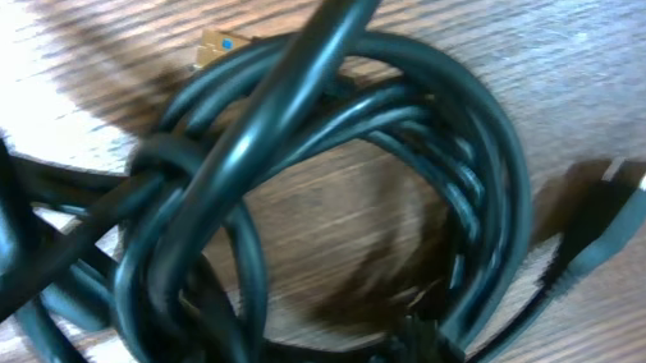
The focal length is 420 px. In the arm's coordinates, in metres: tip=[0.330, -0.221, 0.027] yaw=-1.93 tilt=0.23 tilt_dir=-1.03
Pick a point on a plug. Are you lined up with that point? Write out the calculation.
Plug: at (619, 203)
Spot straight below the gripper: (302, 266)
Error right in the image ≈ 0.099 m
Error up in the image ≈ 0.021 m
Image right, in the arm's axes = (cos(yaw), sin(yaw)) = (cos(-1.93), sin(-1.93)) = (-0.352, -0.936)
Image up, in the arm's axes = (-sin(yaw), cos(yaw)) = (0.936, -0.352)
Move = error right × image right + error up × image up = 0.099 × (-0.352, -0.936) + 0.021 × (0.936, -0.352) = (-0.015, -0.100) m
Goal = tip + move = (0.330, -0.221) + (-0.015, -0.100) = (0.315, -0.321) m
Length of the move = √((-0.015)² + (-0.100)²) = 0.101 m
Lined up (within 0.02 m)? 0.101 ≥ 0.02, so no
